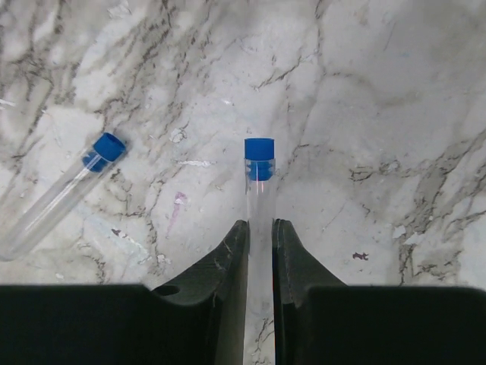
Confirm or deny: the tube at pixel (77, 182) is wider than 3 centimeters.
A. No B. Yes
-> A.
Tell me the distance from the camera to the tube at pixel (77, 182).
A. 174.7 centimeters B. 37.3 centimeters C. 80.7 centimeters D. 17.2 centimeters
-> D.
